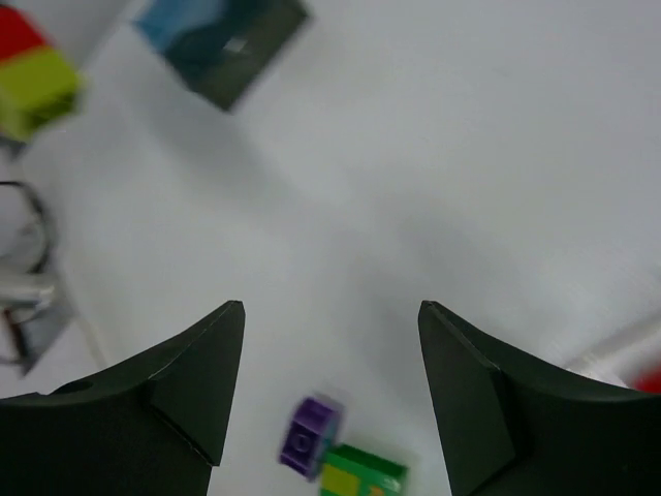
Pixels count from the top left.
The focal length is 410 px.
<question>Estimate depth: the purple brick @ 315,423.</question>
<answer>It's about 33.6 centimetres away.</answer>
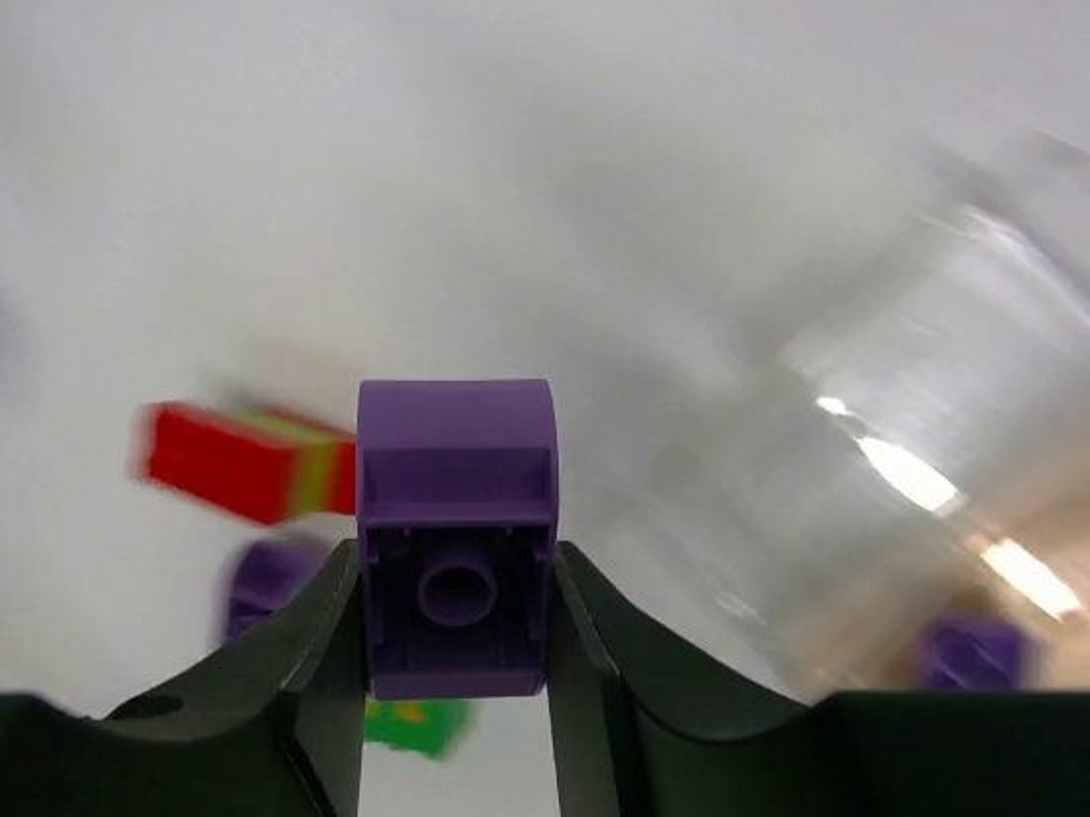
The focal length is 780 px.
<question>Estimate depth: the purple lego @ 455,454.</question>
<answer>It's about 12.6 centimetres away.</answer>
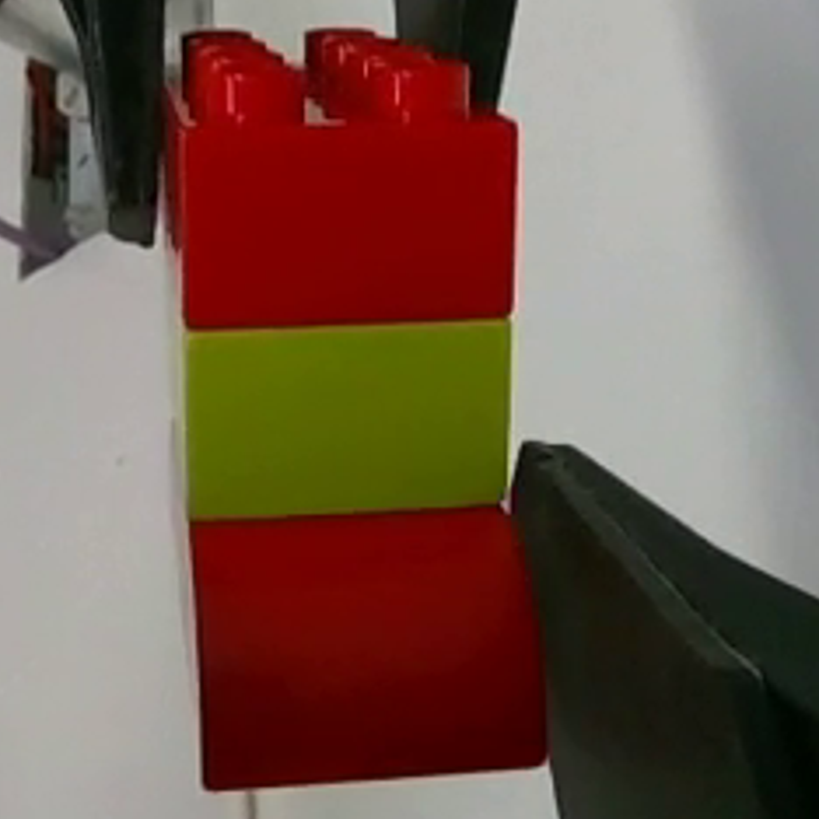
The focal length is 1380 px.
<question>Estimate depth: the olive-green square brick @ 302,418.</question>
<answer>It's about 13.1 centimetres away.</answer>
